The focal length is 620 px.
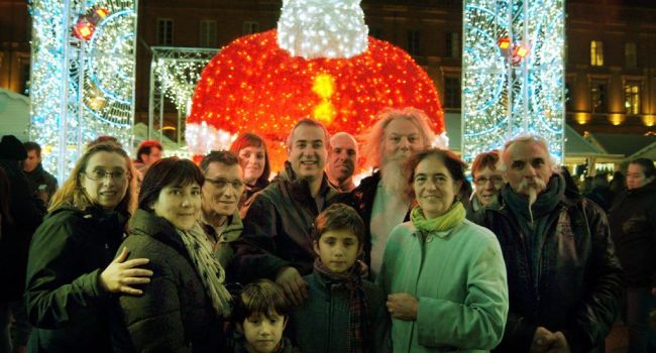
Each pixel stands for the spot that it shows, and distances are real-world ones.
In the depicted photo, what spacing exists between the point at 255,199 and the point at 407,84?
4.14m

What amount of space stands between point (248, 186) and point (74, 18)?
15.6 feet

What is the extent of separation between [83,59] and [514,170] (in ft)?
21.2

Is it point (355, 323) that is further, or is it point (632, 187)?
point (632, 187)

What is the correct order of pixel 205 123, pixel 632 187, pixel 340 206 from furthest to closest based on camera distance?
pixel 205 123
pixel 632 187
pixel 340 206

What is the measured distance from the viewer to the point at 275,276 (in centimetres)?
276

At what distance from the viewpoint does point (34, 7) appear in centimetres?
775

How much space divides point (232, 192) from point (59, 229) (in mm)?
844

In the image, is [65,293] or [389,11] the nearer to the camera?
[65,293]

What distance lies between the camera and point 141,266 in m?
2.12

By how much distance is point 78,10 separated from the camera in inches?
309

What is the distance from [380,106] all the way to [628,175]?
2534mm

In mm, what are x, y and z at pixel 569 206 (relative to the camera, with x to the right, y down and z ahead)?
(1138, 140, 2926)

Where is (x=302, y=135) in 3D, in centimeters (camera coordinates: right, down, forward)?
(-14, -22, 335)

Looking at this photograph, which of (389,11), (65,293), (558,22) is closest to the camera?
(65,293)

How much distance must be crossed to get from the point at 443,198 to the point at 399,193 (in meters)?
0.59

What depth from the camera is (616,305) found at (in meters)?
2.91

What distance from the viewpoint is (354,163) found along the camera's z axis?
4.15 m

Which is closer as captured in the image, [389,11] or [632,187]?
[632,187]

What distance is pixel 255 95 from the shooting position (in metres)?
6.72

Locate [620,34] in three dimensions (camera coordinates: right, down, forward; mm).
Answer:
(17296, -8394, 36781)

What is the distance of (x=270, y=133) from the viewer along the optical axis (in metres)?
6.58

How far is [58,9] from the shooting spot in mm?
7762
